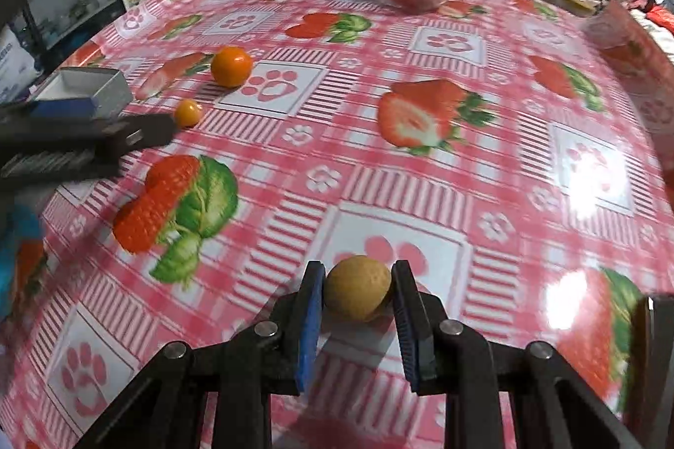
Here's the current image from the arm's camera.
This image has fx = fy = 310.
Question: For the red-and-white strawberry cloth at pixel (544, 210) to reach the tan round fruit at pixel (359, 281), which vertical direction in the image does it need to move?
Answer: Down

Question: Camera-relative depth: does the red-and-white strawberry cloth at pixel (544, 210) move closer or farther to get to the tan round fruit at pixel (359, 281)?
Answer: Closer

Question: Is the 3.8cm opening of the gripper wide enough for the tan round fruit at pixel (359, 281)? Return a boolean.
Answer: True

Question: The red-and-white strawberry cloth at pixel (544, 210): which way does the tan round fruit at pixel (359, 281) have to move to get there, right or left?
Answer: Right

